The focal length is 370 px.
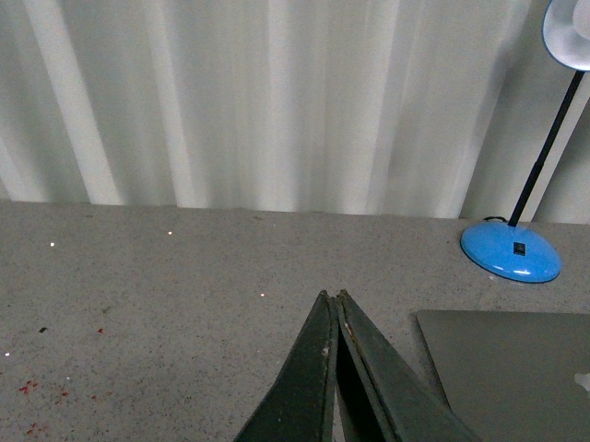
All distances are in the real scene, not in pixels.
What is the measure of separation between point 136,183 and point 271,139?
26.1cm

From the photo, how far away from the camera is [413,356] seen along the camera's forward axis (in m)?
0.39

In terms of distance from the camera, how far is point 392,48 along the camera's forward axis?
487 mm

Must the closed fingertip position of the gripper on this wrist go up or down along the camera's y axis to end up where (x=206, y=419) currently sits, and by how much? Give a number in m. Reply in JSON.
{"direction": "down", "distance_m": 0.147}

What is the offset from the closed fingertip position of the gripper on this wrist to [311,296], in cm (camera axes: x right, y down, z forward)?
(1.1, 6.6, 35.9)

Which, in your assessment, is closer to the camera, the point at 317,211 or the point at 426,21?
the point at 426,21

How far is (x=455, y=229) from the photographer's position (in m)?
0.61

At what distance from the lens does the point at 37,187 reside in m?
0.63

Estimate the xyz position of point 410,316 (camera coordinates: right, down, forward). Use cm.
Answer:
(13.9, 10.8, 43.9)

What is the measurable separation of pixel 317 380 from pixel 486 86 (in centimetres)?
57.0

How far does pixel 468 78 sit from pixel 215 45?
36.4 centimetres

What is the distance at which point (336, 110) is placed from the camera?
22.21 inches

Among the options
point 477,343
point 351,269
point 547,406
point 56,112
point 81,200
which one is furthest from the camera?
point 81,200

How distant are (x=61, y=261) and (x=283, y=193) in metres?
0.34

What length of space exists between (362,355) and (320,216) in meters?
0.56

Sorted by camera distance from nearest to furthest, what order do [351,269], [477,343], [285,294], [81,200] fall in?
[477,343], [285,294], [351,269], [81,200]

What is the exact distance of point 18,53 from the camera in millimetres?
533

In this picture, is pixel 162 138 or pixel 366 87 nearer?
pixel 366 87

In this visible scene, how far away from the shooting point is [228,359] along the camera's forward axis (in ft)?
1.23

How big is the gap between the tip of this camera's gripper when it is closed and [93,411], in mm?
321

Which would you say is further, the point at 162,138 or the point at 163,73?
the point at 162,138

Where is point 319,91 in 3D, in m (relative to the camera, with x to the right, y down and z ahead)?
(0.037, -0.203, 0.553)

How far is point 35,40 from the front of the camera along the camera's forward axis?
51.3cm

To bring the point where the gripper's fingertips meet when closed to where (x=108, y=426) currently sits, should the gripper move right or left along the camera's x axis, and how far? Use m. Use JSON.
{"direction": "left", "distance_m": 0.168}

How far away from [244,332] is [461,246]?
0.36 m

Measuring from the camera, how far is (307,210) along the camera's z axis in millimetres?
657

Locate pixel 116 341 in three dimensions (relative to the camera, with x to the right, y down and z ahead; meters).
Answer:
(-0.189, 0.122, 0.388)
